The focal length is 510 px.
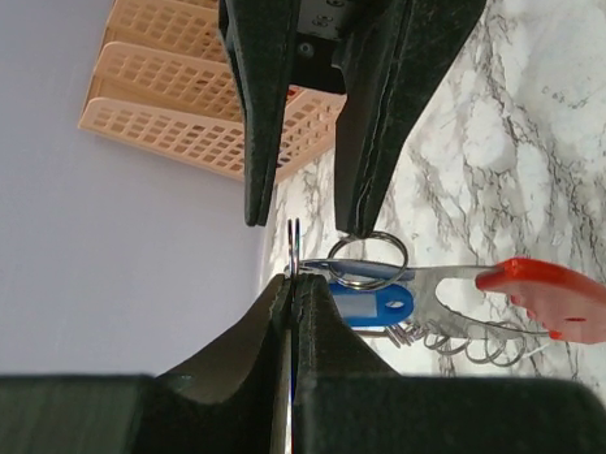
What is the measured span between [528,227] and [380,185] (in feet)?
0.894

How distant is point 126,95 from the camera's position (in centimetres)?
67.8

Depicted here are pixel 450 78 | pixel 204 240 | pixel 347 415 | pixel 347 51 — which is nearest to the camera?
pixel 347 415

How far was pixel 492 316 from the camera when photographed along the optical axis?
373 mm

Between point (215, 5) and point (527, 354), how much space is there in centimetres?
64.7

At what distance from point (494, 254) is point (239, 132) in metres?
0.361

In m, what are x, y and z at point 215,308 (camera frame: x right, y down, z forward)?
(-0.118, 0.111, 0.695)

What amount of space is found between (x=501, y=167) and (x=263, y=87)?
0.323 meters

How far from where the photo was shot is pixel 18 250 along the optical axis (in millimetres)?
586

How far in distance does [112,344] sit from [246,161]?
0.549m

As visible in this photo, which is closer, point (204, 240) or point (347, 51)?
point (347, 51)

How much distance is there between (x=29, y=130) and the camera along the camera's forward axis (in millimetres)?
622

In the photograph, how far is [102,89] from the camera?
66.5 centimetres

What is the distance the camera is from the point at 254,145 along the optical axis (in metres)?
0.128

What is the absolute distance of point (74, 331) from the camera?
0.597 metres

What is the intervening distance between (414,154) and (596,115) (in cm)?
18.3

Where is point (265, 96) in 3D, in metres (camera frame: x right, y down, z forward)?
(-0.009, -0.032, 0.128)

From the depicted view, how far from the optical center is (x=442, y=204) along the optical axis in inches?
17.65

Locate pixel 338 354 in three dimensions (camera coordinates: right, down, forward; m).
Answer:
(0.006, 0.022, 0.087)

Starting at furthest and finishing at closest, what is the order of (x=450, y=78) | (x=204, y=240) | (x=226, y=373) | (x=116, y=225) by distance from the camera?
(x=204, y=240) → (x=116, y=225) → (x=450, y=78) → (x=226, y=373)

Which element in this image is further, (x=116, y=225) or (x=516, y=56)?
(x=116, y=225)

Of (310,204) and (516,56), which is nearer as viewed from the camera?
(516,56)

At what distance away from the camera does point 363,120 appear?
141 millimetres
